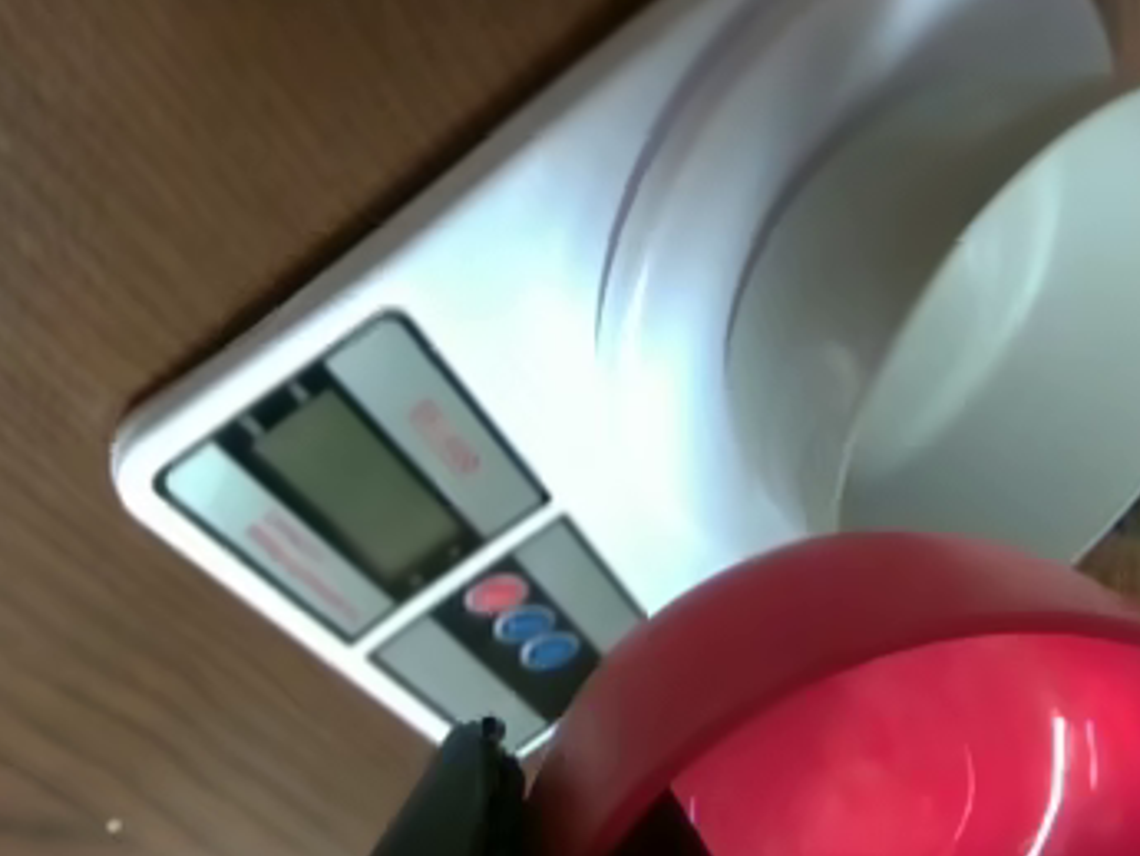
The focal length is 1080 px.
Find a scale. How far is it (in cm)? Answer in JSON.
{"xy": [530, 418], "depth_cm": 22.2}
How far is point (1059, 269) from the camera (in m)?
0.248
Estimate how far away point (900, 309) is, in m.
0.168
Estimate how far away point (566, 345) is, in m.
0.216
